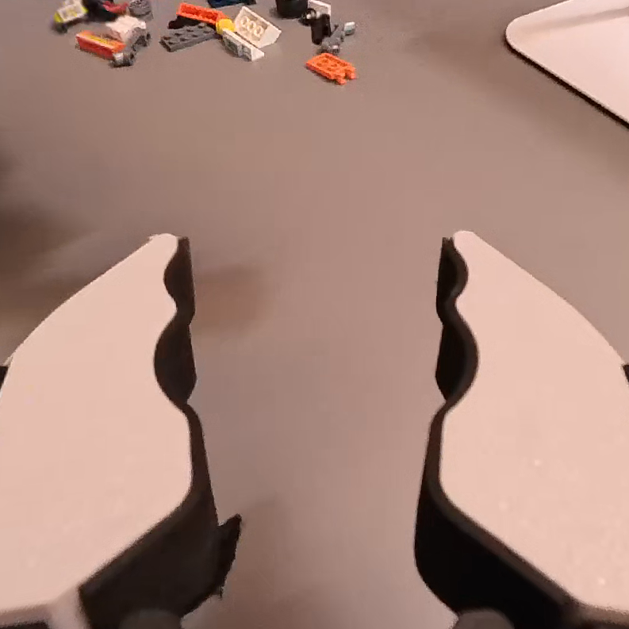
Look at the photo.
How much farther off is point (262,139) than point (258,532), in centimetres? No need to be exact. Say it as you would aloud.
thirteen centimetres
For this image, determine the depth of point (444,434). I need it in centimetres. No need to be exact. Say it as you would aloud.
eight centimetres
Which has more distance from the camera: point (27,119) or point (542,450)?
point (27,119)
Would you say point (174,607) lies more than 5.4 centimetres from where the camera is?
yep
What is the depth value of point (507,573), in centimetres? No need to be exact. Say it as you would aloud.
seven centimetres
